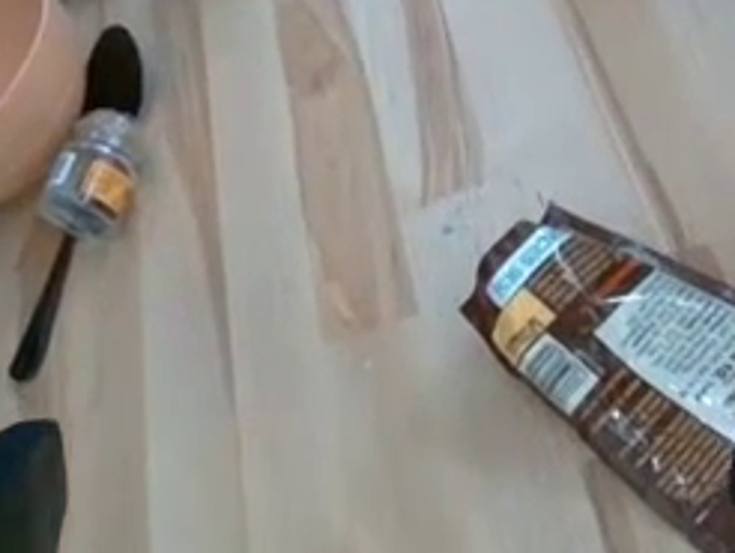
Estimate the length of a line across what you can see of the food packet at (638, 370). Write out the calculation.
Real size ≈ 7.2 cm
Edge pixels: (583, 438), (713, 278)
Apparent size = √((713 − 583)² + (438 − 278)²) = 206 px
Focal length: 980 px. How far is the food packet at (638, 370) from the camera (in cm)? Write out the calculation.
Distance from the camera = focal length × real size ÷ apparent size = 980 × 7.2 ÷ 206 = 34.3 cm
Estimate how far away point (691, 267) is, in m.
0.347
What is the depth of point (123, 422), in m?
0.440
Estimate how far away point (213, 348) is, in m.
0.434
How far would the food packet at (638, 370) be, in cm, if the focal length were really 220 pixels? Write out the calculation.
Distance from the camera = focal length × real size ÷ apparent size = 220 × 7.2 ÷ 206 = 7.7 cm
